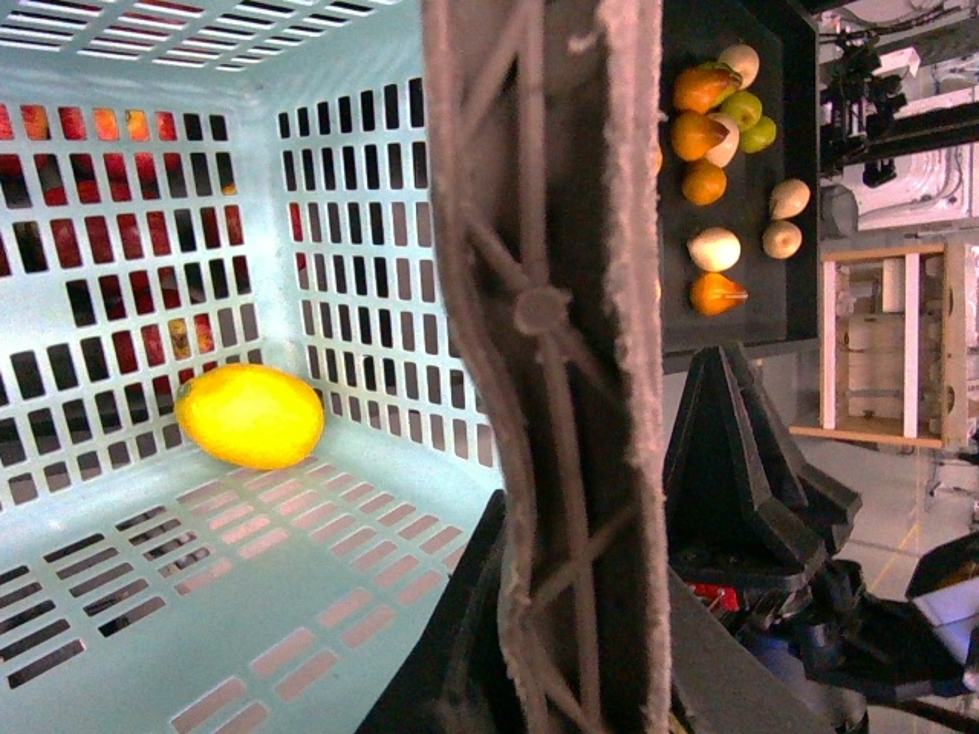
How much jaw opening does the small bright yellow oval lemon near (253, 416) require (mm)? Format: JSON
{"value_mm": 53}
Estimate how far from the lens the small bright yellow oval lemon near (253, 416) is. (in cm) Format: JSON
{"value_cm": 32.1}
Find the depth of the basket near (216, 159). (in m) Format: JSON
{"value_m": 0.316}
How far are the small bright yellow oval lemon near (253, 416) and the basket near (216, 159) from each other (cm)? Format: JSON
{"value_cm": 13.5}
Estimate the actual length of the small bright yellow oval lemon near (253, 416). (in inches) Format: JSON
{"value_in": 3.0}
